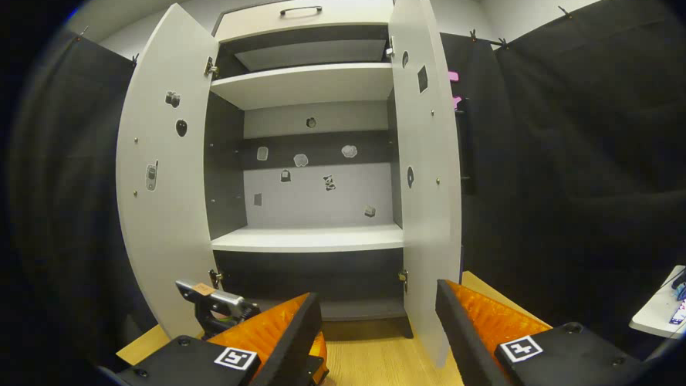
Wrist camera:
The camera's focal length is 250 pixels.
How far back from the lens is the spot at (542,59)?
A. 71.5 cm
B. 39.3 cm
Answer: A.
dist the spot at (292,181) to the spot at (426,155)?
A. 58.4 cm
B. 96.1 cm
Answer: A.
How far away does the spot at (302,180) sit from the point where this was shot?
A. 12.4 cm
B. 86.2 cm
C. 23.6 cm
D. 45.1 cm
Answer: B.
